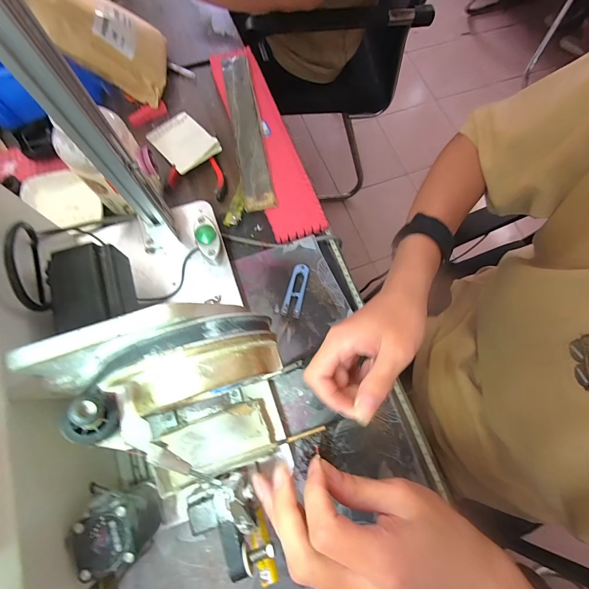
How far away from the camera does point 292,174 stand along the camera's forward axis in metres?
0.440

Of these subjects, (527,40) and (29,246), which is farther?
(527,40)

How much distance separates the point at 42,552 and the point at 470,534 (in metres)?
0.299

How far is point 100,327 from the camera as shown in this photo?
17.2 centimetres

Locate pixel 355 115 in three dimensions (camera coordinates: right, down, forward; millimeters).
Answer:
(166, -490, 842)

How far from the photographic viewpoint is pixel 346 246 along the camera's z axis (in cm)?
118.0

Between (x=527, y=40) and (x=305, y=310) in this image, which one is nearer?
(x=305, y=310)

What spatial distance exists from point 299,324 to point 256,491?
0.205 metres

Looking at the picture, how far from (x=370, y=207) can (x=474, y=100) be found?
0.731 m

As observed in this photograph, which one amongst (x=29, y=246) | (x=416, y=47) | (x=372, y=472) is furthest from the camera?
(x=416, y=47)

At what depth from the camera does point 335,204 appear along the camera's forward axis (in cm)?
120.8

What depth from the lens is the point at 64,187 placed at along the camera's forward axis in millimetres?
416

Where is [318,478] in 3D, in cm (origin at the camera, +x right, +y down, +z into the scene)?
(1.5, 11.3, 19.0)

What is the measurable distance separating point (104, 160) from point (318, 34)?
0.601 m

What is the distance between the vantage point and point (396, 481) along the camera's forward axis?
0.210 m

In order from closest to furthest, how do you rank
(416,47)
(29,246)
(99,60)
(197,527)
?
1. (197,527)
2. (29,246)
3. (99,60)
4. (416,47)

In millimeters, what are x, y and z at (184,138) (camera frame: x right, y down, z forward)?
(-161, -228, 451)

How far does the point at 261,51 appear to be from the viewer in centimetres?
64.5

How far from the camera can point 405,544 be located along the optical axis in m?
0.171

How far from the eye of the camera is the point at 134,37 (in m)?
0.429

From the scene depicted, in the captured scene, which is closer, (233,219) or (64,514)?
(64,514)

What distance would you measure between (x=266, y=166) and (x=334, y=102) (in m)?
0.499

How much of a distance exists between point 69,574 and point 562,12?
2100 mm
